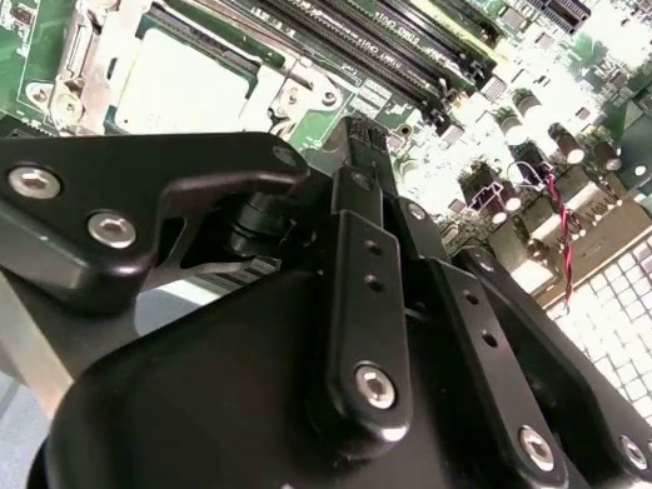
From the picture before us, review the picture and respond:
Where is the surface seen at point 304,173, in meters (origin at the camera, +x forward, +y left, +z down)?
(0.118, 0.005, -0.017)

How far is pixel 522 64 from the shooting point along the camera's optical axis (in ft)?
0.575

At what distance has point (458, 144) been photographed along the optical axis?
7.71 inches

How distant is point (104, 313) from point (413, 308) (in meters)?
0.061

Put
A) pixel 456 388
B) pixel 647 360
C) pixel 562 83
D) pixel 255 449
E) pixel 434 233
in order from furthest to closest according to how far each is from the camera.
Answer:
pixel 562 83 > pixel 647 360 > pixel 434 233 > pixel 456 388 > pixel 255 449

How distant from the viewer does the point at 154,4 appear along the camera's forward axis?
0.523ft

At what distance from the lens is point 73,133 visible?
0.194 meters

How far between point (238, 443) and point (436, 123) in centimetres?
14.0

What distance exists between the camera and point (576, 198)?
0.195m

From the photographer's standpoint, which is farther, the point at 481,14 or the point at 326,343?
the point at 481,14

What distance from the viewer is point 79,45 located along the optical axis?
0.547 ft

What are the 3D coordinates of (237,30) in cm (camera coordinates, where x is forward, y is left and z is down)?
(16.7, 3.0, -7.2)

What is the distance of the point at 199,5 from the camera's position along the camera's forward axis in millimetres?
162

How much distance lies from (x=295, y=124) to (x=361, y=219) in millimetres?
92

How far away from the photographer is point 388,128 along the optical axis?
192 millimetres

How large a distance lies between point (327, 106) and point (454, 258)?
0.277 ft

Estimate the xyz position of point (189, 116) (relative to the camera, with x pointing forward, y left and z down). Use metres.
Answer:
(0.182, 0.050, -0.047)

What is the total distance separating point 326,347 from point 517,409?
3.3 centimetres

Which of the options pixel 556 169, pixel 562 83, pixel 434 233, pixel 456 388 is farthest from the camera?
pixel 556 169

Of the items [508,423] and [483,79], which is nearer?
[508,423]

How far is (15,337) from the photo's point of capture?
0.073 metres

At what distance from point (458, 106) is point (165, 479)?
0.493ft

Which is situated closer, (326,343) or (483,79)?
(326,343)
